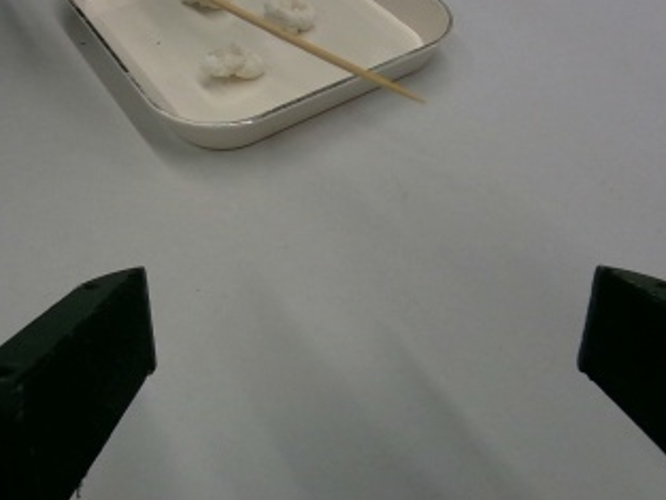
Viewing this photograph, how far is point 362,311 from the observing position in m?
0.15

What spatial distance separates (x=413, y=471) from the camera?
124mm

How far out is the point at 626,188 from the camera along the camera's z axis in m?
0.19

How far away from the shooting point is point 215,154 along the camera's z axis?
0.591 feet

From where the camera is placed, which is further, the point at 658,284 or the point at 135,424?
the point at 135,424

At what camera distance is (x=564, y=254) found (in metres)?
0.17

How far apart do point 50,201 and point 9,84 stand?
0.07 m

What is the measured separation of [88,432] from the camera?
69 mm

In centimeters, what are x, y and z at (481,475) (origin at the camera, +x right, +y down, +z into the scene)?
(4.0, 6.1, 12.6)

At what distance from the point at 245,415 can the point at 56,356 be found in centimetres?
7.4

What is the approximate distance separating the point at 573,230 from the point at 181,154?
15.4 centimetres

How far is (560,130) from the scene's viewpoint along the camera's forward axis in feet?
0.69

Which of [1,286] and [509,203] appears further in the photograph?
[509,203]

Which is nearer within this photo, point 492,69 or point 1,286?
point 1,286

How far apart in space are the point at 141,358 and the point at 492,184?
0.15m

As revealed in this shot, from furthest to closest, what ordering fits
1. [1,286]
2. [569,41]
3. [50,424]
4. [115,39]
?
[569,41], [115,39], [1,286], [50,424]

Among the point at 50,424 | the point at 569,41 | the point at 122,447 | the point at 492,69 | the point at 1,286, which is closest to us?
the point at 50,424

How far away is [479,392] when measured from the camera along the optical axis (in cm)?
13.8

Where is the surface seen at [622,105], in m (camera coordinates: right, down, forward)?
(0.140, -0.070, 0.226)

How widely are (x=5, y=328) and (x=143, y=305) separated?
0.254ft

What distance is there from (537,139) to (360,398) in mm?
142

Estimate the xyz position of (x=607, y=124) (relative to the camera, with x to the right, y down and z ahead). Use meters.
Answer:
(0.127, -0.058, 0.216)

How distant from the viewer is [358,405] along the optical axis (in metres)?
0.13
